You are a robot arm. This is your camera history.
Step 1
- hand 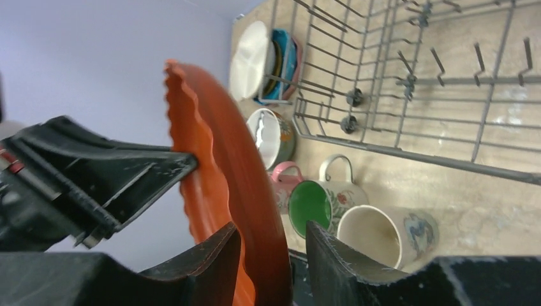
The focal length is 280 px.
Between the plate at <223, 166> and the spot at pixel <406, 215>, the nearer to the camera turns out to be the plate at <223, 166>.
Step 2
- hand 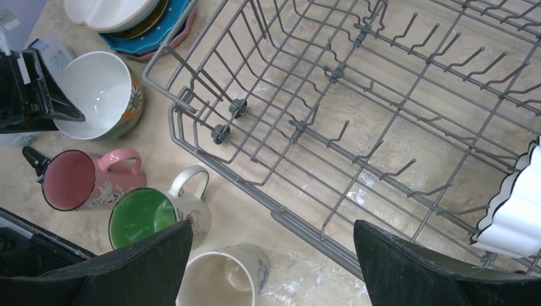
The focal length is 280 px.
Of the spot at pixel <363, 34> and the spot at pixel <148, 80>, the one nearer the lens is the spot at pixel <148, 80>.
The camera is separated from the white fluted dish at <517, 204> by 0.259 meters.
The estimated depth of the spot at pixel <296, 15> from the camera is 0.480 meters.
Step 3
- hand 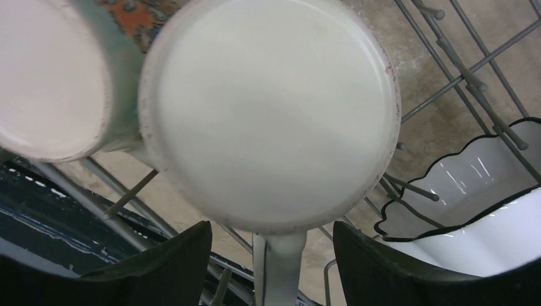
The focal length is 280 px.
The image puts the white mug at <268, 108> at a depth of 0.104 meters.
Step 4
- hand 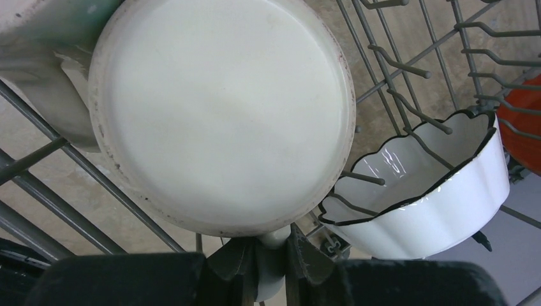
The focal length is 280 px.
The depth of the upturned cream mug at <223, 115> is 0.103 meters.
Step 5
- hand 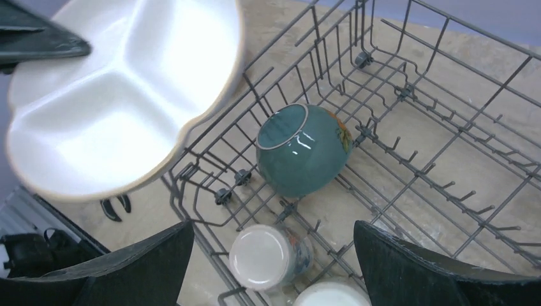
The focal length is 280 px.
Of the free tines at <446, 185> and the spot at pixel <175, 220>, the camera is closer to the free tines at <446, 185>.
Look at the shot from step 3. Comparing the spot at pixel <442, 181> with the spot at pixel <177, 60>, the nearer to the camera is the spot at pixel <177, 60>.
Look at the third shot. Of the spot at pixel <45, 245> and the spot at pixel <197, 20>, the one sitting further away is the spot at pixel <45, 245>.
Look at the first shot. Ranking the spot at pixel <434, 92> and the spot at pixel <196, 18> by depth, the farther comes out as the spot at pixel <196, 18>.
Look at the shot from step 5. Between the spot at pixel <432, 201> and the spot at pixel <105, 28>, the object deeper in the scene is the spot at pixel <432, 201>.
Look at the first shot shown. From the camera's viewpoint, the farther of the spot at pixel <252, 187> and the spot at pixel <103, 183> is the spot at pixel <103, 183>.
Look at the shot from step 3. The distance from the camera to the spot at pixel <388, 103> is 0.106 meters.
